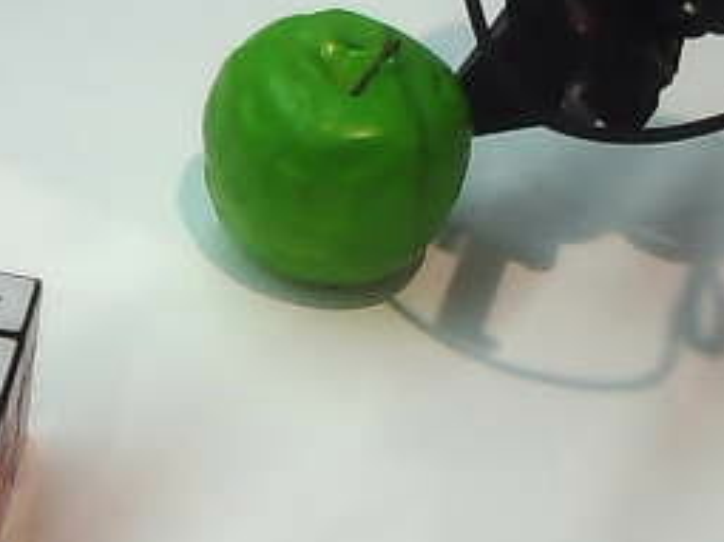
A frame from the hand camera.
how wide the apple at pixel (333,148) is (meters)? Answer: around 0.078 meters
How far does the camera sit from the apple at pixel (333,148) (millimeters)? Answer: around 356 millimeters
